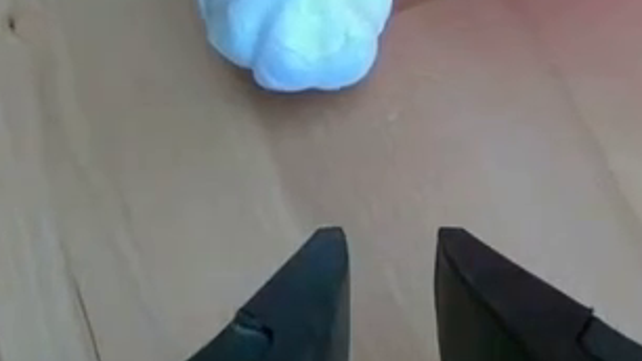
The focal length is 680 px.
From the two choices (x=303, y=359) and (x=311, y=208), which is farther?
(x=311, y=208)

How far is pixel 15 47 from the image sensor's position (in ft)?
0.76

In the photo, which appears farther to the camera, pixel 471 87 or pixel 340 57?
pixel 471 87

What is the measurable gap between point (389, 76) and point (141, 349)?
11.2 centimetres

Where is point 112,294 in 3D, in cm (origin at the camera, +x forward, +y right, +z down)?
(20.7, -6.2, 3.4)

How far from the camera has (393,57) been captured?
0.22 metres

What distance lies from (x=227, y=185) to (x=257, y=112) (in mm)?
25

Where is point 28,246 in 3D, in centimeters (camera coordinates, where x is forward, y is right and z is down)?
(21.3, -9.0, 2.0)

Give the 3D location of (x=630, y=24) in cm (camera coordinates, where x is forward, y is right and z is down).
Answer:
(21.5, 10.0, -5.0)

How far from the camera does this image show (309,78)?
19.1 centimetres

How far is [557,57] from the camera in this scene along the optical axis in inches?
8.43

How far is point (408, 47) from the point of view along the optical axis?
0.22 metres

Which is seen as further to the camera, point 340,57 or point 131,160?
point 131,160

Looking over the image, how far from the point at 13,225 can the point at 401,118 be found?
0.411 ft

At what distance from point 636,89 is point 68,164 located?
18.1cm

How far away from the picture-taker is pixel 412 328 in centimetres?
19.8

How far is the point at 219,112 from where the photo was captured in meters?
0.22

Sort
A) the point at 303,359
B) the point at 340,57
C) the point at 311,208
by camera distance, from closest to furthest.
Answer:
the point at 303,359, the point at 340,57, the point at 311,208

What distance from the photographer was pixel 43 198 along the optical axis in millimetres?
216

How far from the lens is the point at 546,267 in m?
0.20

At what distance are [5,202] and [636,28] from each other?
0.684ft

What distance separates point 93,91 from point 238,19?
0.07 meters

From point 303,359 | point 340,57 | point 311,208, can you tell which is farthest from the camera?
point 311,208
